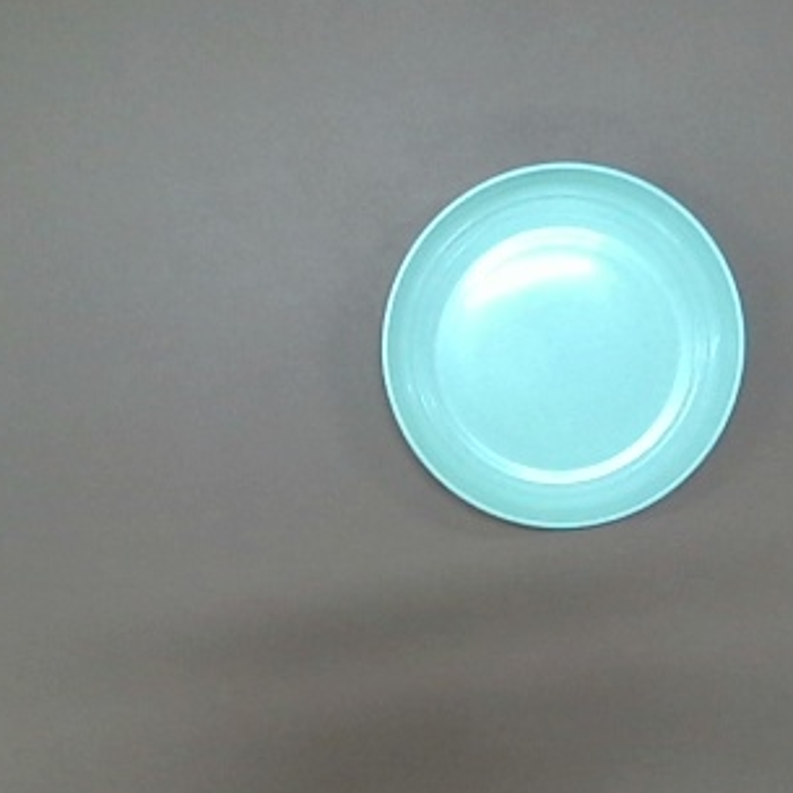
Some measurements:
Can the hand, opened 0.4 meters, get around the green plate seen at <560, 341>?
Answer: yes
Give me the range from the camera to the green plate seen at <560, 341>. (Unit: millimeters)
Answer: 568 millimeters
